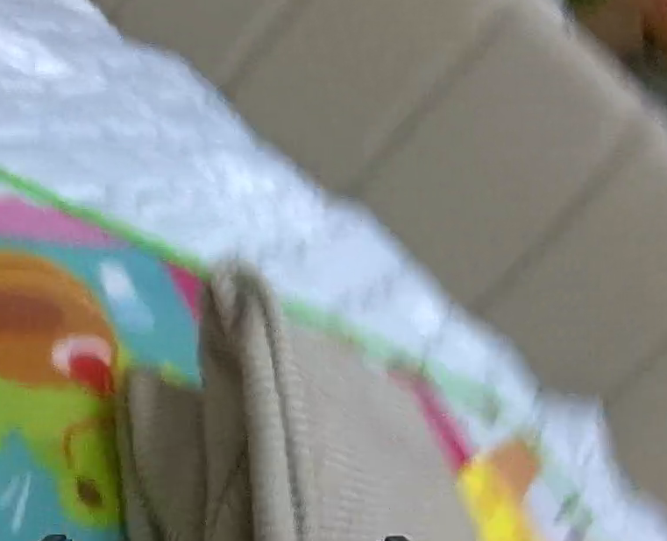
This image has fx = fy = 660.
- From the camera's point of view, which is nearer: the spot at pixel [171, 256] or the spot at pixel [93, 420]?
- The spot at pixel [93, 420].
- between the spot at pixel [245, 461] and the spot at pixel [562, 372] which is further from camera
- The spot at pixel [562, 372].
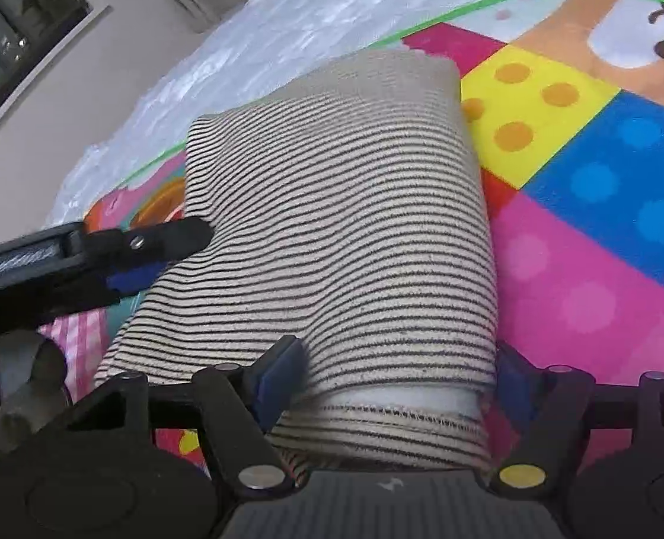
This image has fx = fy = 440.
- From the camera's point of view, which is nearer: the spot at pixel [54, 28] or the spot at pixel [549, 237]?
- The spot at pixel [549, 237].
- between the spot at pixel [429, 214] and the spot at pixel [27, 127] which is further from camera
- The spot at pixel [27, 127].
